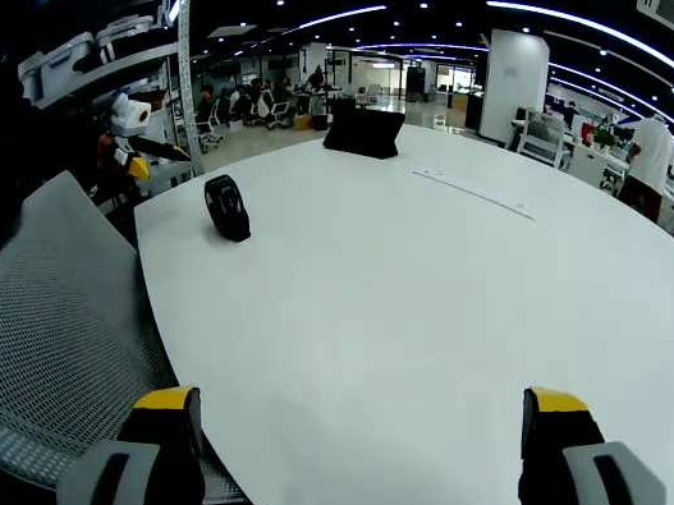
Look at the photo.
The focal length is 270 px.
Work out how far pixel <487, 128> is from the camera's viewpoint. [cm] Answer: In camera coordinates, pixel <487, 128> has a depth of 420.0 cm.
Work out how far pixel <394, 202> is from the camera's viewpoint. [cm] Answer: In camera coordinates, pixel <394, 202> has a depth of 47.6 cm.
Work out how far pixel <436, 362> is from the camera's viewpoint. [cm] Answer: In camera coordinates, pixel <436, 362> has a depth of 22.0 cm.
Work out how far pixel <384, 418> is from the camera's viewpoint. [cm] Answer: In camera coordinates, pixel <384, 418> has a depth of 18.1 cm.
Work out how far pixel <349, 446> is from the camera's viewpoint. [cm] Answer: In camera coordinates, pixel <349, 446> has a depth of 16.4 cm.
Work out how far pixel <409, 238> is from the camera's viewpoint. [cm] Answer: In camera coordinates, pixel <409, 238> has a depth of 38.2 cm.
